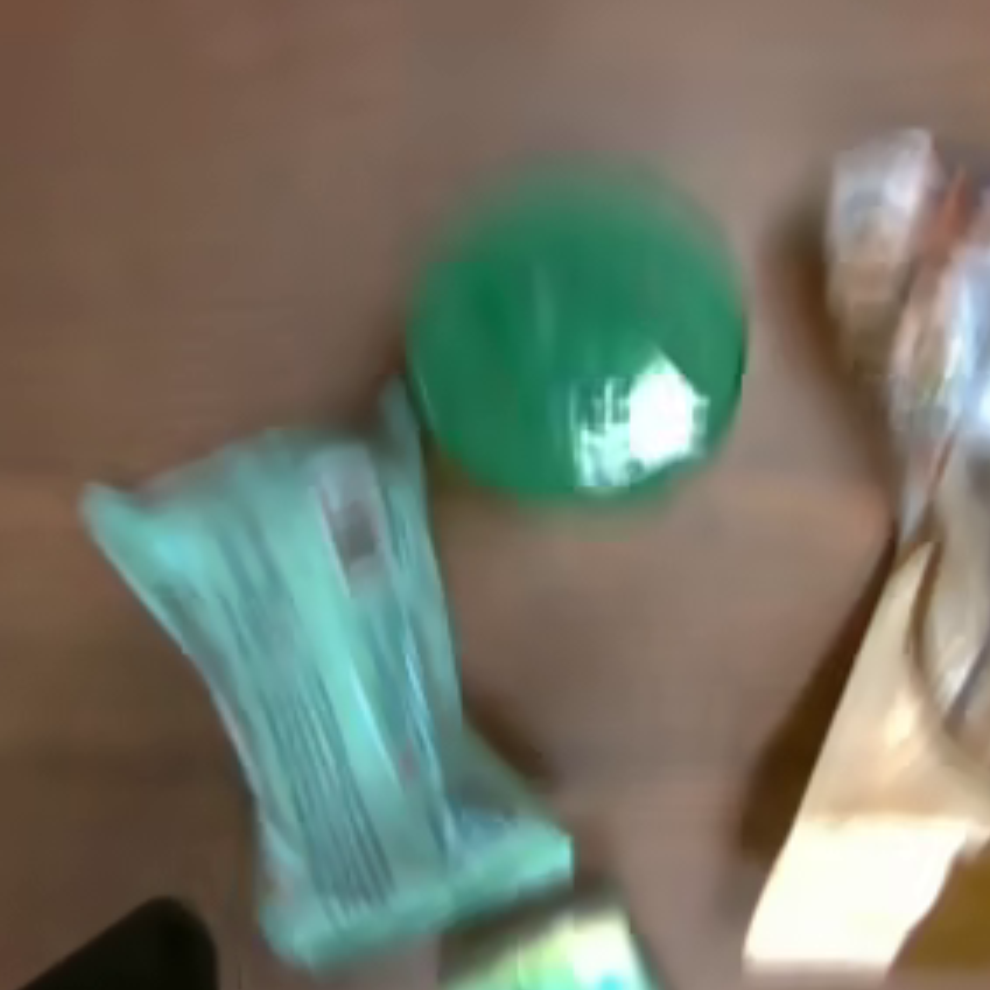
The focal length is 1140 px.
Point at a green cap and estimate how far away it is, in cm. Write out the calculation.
Position in the image: (578, 313)
Endpoints: (411, 334), (743, 334)
Size in pixels = 743 - 411 = 332 px
Physical size ≈ 6.2 cm
Depth = focal length × physical size / size in pixels = 1140 × 6.2 / 332 = 21.3 cm
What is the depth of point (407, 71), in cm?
28.3
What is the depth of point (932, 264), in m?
0.26
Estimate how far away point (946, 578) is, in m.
0.29
